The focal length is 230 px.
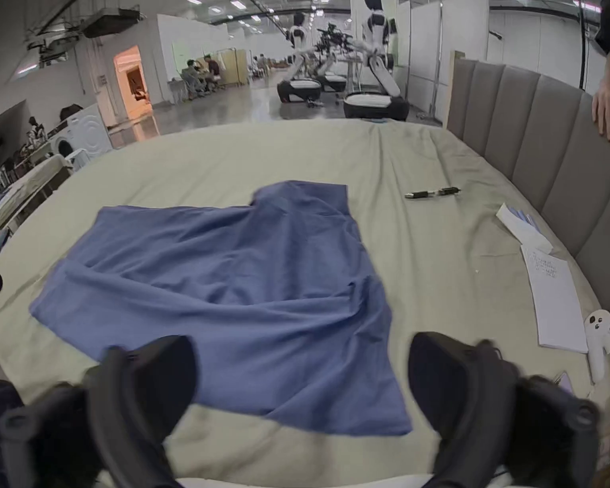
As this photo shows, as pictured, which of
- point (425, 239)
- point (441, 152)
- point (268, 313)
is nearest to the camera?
point (268, 313)

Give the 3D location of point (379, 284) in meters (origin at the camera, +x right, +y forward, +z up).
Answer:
(0.097, 0.282, -0.053)

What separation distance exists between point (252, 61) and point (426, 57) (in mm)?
5796

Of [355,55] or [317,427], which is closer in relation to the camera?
[317,427]

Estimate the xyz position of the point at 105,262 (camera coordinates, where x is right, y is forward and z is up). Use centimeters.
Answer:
(-36.8, 31.1, -3.9)

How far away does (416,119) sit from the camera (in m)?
2.542

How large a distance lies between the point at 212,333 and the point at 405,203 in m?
0.401

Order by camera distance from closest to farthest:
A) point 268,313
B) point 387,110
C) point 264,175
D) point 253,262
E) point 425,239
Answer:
point 268,313
point 253,262
point 425,239
point 264,175
point 387,110

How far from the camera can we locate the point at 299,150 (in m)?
0.619

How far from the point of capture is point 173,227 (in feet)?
1.236

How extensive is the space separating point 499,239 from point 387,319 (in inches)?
11.97

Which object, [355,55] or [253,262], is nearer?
[253,262]

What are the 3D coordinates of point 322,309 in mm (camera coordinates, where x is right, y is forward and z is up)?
(21, 256, -76)

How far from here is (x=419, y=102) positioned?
2.833 meters

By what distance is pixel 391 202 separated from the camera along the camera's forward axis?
1.377 feet

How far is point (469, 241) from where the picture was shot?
0.335 m

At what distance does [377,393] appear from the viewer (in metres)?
0.194

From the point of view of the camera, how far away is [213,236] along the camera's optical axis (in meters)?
0.343

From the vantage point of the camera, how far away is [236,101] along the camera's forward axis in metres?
4.122

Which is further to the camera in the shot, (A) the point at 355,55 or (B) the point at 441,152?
(A) the point at 355,55

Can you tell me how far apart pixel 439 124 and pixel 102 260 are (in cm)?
348.9

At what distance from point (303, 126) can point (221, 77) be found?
7.712 meters

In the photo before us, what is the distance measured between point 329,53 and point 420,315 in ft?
16.896
